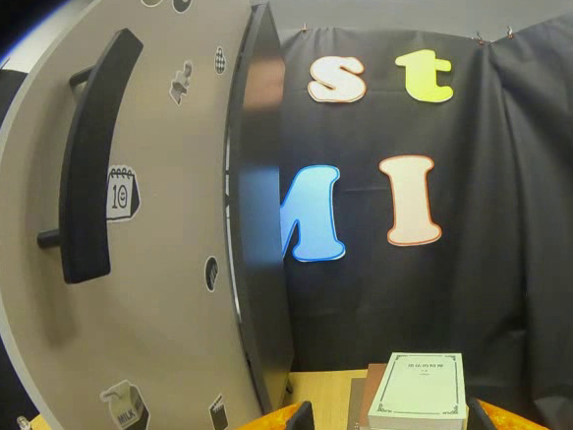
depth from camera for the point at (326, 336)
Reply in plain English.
From where the picture was taken, the point at (326, 336) is about 81.3 centimetres away.
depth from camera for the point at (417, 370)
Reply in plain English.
From where the picture was taken, the point at (417, 370) is about 53.6 centimetres away.
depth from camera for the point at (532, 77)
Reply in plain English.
From where the picture was taken, the point at (532, 77) is about 64.9 centimetres away.
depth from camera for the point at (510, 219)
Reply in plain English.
From where the picture was taken, the point at (510, 219) is about 70.1 centimetres away.
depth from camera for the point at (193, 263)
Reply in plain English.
From where the picture was taken, the point at (193, 263) is about 32.3 centimetres away.
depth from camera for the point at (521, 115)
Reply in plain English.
From where the picture was taken, the point at (521, 115) is about 69.9 centimetres away.
